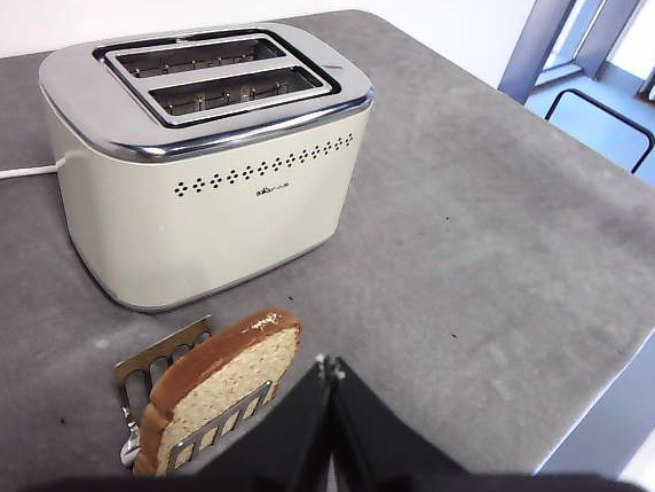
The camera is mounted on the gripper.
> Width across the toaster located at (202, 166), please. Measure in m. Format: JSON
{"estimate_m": 0.259}
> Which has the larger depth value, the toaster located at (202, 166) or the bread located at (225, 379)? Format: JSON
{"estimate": "toaster"}
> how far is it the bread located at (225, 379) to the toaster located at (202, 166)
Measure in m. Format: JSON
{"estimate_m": 0.151}
